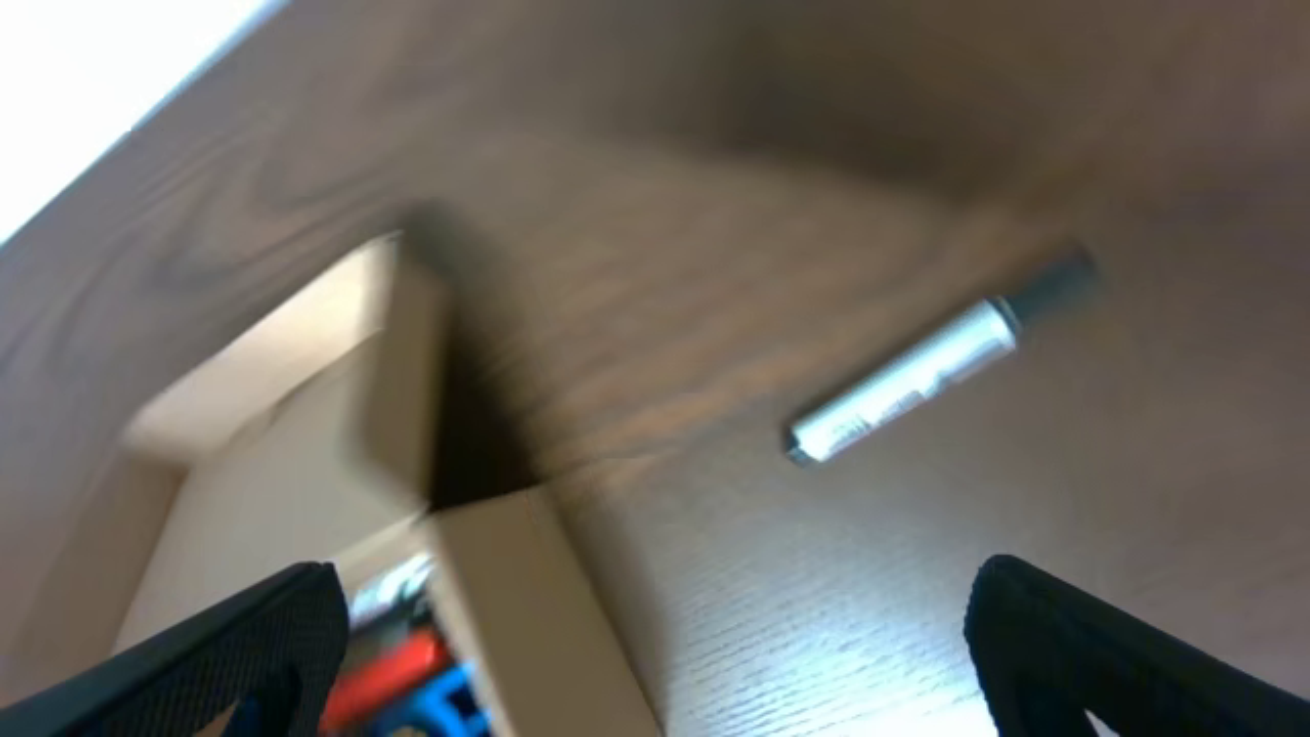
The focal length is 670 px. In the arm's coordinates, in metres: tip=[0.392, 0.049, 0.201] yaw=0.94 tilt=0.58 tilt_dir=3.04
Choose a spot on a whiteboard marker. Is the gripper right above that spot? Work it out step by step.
Whiteboard marker: pixel (975, 338)
Spot straight below the gripper: (800, 474)
Gap right in the picture ≈ 0.072 m
Gap up in the picture ≈ 0.059 m
Picture right, in the arm's axes = (cos(yaw), sin(yaw)) = (cos(0.94), sin(0.94)) = (0.590, 0.808)
Picture up, in the arm's axes = (-sin(yaw), cos(yaw)) = (-0.808, 0.590)
Move = gap right · picture right + gap up · picture up = 0.072 · (0.590, 0.808) + 0.059 · (-0.808, 0.590) = (-0.005, 0.093) m
Target = tip + move = (0.392, 0.049) + (-0.005, 0.093) = (0.387, 0.142) m
Length of the move = √((-0.005)² + 0.093²) = 0.093 m
Lined up (within 0.02 m)? 0.093 ≥ 0.02, so no
